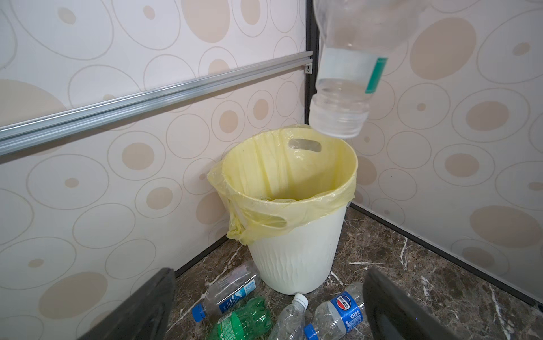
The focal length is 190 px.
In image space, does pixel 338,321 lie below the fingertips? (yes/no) yes
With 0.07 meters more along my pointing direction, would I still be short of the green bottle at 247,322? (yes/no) yes
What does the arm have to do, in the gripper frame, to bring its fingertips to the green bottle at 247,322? 4.0 centimeters to the left, 32.9 centimeters down and 14.7 centimeters forward
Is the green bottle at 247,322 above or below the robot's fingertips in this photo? below
